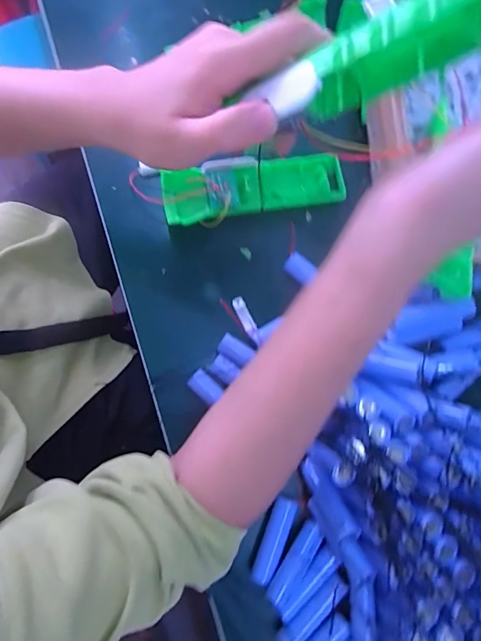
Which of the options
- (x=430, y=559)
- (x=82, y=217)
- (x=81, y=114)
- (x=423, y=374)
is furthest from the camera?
(x=82, y=217)

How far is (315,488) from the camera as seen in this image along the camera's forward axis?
33.8cm

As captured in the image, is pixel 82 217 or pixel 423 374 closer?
pixel 423 374

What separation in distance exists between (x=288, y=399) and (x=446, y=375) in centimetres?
18.6

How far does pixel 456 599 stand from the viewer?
0.29 metres

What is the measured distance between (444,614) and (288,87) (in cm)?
33.6

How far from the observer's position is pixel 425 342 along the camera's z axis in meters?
0.38

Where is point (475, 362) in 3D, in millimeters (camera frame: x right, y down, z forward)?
(193, 36, 376)

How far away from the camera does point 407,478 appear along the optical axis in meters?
0.31

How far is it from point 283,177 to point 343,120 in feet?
0.29

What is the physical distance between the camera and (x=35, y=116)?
269 mm

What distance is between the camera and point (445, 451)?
0.32 meters

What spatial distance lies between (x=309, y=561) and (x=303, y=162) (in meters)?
0.34

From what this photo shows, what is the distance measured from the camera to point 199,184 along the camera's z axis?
0.37 m

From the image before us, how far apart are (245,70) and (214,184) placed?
16.5cm

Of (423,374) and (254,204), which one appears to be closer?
(423,374)

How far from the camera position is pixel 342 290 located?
205mm

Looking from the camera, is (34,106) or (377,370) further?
(377,370)

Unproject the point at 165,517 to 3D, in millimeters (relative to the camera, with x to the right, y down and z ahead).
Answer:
(-45, 116, 243)

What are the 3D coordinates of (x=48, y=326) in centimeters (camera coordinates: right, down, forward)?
(-20.8, 0.7, 43.6)

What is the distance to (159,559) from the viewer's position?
235 mm

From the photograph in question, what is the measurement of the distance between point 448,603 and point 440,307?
8.52 inches

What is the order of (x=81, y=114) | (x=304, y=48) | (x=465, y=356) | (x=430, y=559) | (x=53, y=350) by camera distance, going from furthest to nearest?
(x=53, y=350) > (x=465, y=356) > (x=430, y=559) > (x=81, y=114) > (x=304, y=48)
